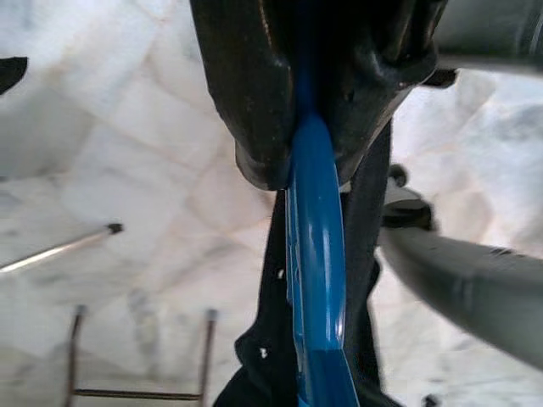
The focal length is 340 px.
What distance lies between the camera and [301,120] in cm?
6.6

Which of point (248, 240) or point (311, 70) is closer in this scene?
point (311, 70)

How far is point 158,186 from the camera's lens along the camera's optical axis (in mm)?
900

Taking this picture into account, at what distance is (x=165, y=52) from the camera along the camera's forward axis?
0.783m

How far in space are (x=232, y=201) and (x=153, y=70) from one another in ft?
1.230

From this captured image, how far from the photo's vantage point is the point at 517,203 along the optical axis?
88.9cm

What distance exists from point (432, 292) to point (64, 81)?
928 millimetres

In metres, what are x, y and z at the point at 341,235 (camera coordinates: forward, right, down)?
(0.066, 0.014, 0.006)

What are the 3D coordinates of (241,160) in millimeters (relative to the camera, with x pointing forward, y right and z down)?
(80, -7, -11)

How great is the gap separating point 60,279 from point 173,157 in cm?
53.1

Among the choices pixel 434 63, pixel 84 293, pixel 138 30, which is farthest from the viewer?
pixel 84 293

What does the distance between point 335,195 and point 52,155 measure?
104.1 centimetres

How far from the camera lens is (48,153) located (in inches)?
35.25

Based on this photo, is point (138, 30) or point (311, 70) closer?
point (311, 70)

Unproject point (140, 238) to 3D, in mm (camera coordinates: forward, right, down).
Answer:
(949, -376, 89)

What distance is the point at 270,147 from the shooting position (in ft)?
0.226

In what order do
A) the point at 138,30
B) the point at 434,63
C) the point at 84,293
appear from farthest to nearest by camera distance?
1. the point at 84,293
2. the point at 138,30
3. the point at 434,63

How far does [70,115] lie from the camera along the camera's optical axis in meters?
0.857

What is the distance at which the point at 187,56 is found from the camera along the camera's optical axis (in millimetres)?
786

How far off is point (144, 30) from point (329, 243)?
2.866 ft

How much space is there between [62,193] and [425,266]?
3.098 feet

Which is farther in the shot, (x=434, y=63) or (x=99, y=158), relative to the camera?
(x=99, y=158)

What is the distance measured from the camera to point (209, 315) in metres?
1.033
